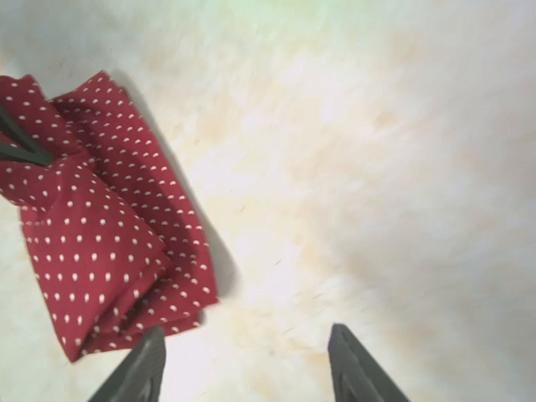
Looking at the image, is the skirt seen at column 108, row 218 situated on the gripper's left or right? Tell me briefly.
Should be left.
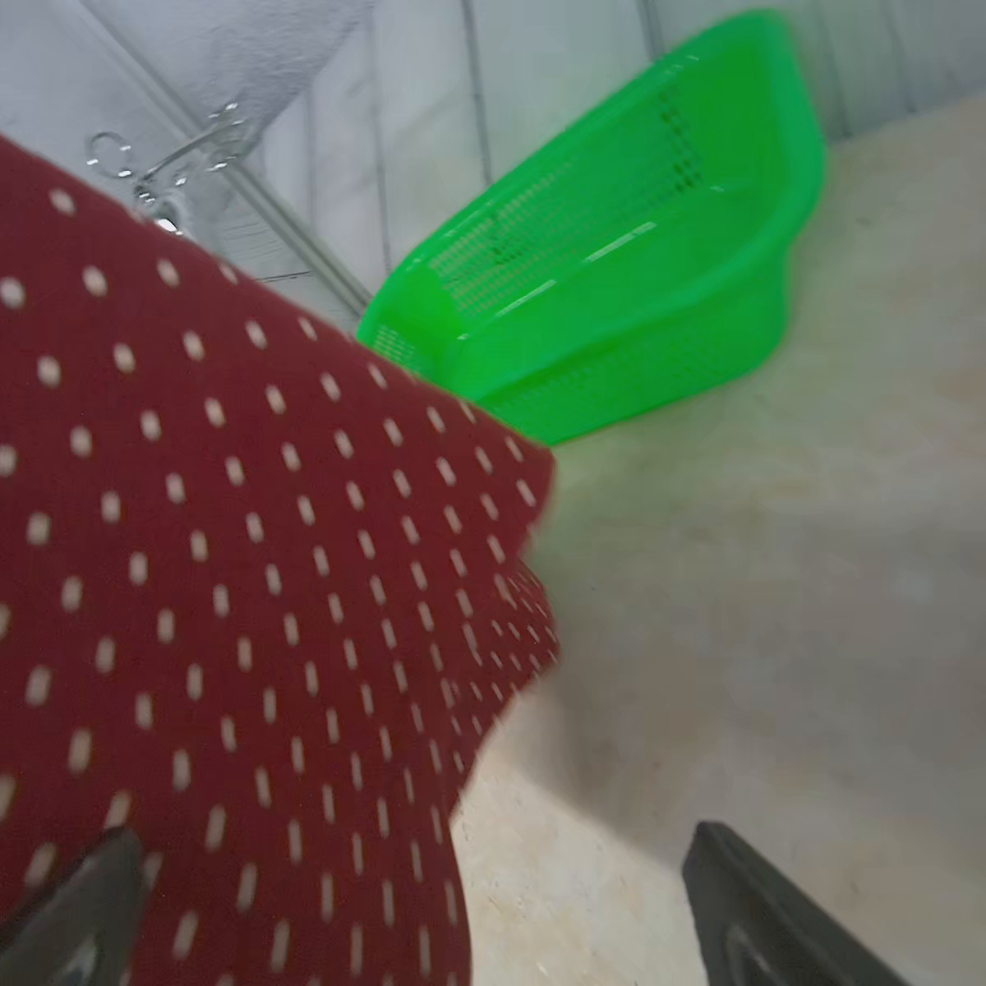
Looking at the image, is the green basket seen at column 626, row 280 situated on the gripper's left or right? Tell me briefly.
Should be right.
